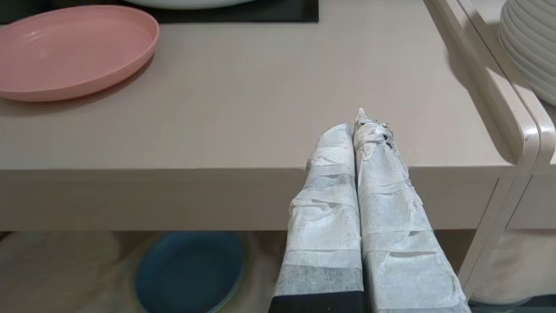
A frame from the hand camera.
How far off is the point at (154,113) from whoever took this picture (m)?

0.372 m.

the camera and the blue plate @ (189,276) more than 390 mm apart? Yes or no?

Yes.

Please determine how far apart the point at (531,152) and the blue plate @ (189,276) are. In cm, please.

57.9 cm or so.

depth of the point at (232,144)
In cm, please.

Estimated at 33.7 cm.

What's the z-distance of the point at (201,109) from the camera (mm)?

373 mm from the camera.

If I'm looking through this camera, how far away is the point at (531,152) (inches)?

I'd say 11.4 in.

